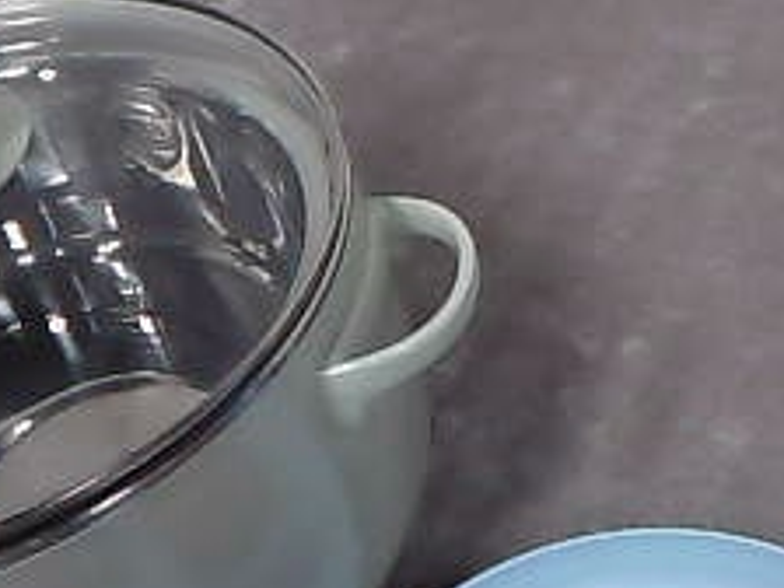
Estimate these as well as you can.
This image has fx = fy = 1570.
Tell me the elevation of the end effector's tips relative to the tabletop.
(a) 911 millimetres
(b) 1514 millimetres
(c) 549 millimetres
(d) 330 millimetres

(d) 330 millimetres

